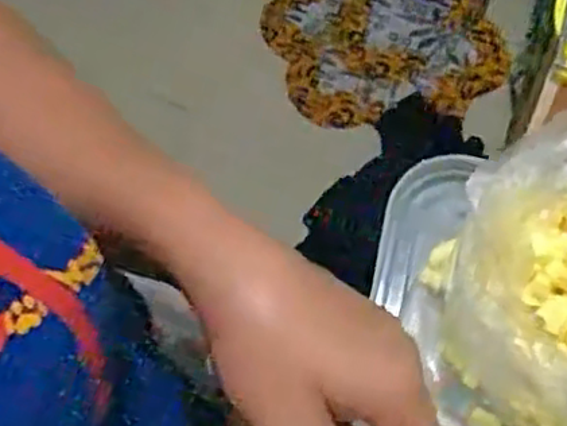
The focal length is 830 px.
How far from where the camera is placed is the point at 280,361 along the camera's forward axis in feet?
1.051

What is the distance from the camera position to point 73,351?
0.956ft

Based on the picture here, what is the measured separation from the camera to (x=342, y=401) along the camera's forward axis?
0.314 meters

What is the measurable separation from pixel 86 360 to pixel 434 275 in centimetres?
23.8

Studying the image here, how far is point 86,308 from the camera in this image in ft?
0.986

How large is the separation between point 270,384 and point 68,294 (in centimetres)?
8.2

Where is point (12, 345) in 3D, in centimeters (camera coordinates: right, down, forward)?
(-8.0, 4.0, 26.6)

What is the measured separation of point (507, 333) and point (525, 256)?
0.225 ft

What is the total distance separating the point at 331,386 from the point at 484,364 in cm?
16.9

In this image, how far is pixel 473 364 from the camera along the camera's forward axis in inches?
18.03

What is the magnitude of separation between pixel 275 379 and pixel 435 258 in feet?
0.603

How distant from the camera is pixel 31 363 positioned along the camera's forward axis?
271 millimetres

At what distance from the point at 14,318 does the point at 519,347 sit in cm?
21.1

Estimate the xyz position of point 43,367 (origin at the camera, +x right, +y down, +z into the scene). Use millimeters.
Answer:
(-74, 48, 276)

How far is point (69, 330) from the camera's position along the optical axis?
0.948 feet

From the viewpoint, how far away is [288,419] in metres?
0.318

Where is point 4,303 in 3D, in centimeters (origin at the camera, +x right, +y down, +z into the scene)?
(-8.4, 2.8, 26.9)

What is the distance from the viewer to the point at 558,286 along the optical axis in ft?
1.380
